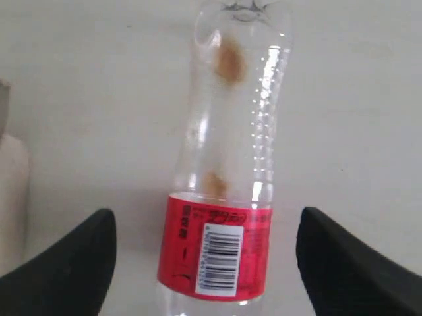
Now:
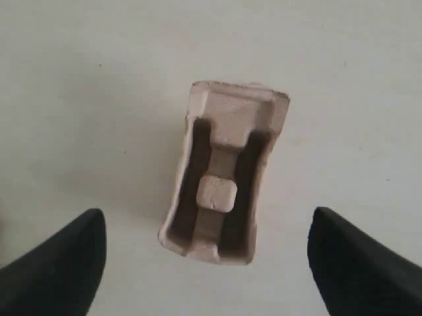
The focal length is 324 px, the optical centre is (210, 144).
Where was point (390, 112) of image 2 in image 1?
[184, 78]
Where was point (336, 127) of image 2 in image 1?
[125, 107]
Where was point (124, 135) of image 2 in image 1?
out of view
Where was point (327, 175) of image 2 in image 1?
[123, 166]
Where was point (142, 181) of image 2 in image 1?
out of view
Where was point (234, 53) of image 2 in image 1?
out of view
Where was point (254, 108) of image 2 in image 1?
out of view
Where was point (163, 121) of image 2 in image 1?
out of view
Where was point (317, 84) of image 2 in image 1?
[93, 58]
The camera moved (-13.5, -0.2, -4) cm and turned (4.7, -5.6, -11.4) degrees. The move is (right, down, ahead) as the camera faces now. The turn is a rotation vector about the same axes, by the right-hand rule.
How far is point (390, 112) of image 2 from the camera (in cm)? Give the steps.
Match in image 1: (184, 78)
Lens distortion: small
With the camera's turn undone = (184, 78) rotated by (-4.7, 5.6, 11.4) degrees = (226, 105)
Disparity in x = 226 - 390 = -164 px
Pixels from centre = 226 - 210 = 16 px
Depth = (focal length * move right - pixels from centre * move ahead) / disparity = (324 * (-13.5) - 16 * (-4)) / (-164) = (-4374 - (-64)) / (-164) = -4310 / (-164) = 26.3 cm
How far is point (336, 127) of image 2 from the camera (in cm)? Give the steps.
Match in image 1: (125, 107)
Lens distortion: small
With the camera's turn undone = (125, 107) rotated by (-4.7, 5.6, 11.4) degrees = (165, 122)
Disparity in x = 165 - 336 = -171 px
Pixels from centre = 165 - 210 = -45 px
Depth = (focal length * move right - pixels from centre * move ahead) / disparity = (324 * (-13.5) - (-45) * (-4)) / (-171) = (-4374 - 180) / (-171) = -4554 / (-171) = 26.6 cm
